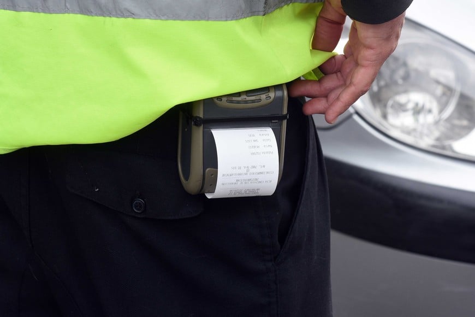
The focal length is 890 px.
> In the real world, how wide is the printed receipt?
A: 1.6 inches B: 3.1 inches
B
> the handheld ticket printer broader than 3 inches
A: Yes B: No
A
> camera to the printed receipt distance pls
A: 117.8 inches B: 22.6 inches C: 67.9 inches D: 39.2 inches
D
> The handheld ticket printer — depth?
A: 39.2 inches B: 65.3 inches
A
